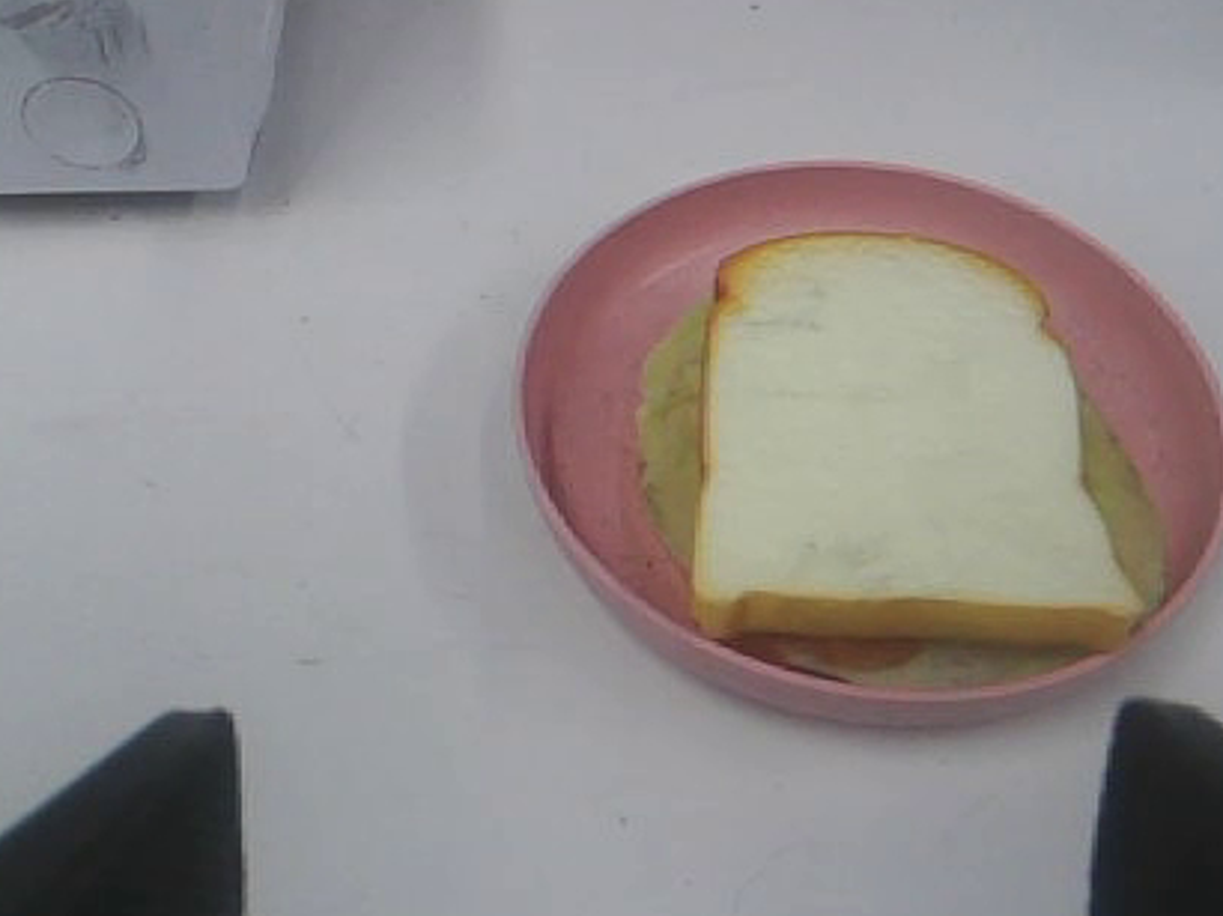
If only the right half of the picture were kept, would the round button located at x=79, y=117 be cropped out?
A) no B) yes

B

If a robot planned a grasp for the round button located at x=79, y=117 assuming it was the size of the shallow round pink plate located at x=615, y=302, would it underestimate or overestimate the object's width?
A) overestimate B) underestimate

A

